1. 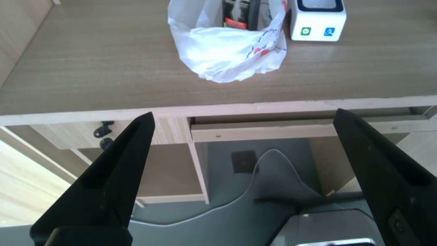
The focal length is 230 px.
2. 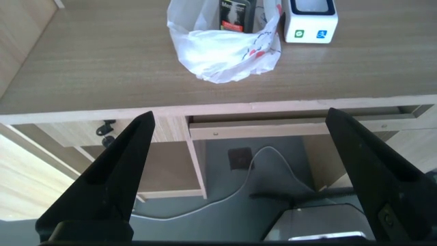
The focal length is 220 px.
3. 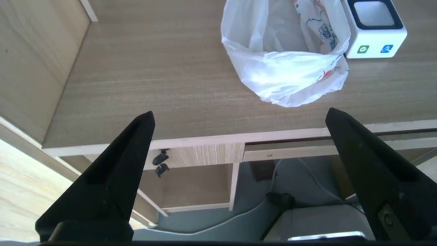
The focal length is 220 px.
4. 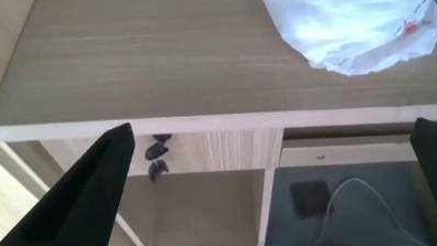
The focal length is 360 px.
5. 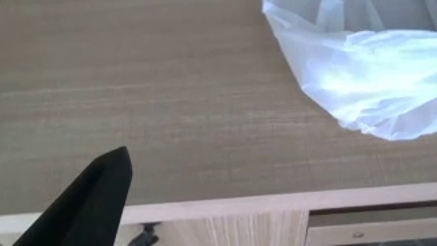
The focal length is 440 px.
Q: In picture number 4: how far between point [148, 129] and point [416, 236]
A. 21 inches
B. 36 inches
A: B
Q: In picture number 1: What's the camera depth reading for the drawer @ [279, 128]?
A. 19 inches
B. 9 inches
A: A
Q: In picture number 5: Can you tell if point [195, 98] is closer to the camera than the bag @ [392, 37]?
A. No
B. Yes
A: A
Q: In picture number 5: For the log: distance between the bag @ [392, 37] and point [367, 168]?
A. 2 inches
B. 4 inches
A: B
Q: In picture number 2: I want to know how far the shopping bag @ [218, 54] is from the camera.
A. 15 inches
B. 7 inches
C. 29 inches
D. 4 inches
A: A
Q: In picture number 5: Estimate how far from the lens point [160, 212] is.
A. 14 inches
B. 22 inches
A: A
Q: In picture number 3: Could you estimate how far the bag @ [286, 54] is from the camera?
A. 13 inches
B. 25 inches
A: A
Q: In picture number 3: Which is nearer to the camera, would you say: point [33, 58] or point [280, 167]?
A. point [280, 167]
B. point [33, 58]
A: B
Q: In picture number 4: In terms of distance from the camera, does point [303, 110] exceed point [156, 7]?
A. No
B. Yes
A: A
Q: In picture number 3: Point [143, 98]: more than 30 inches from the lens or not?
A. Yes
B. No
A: B
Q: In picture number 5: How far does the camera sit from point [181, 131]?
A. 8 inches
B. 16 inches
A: B
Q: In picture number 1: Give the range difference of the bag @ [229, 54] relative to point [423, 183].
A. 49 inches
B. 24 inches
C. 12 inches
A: C
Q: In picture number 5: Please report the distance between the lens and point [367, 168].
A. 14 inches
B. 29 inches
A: A
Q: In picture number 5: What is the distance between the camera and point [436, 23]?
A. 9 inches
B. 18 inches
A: B
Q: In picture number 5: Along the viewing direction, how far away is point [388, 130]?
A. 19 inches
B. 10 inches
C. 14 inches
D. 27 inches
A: C
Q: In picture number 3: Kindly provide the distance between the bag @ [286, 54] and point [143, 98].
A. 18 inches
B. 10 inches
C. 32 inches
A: B
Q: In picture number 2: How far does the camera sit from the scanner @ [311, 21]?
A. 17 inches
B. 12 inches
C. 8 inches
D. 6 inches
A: A
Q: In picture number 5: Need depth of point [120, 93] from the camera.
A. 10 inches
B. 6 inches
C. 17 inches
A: C
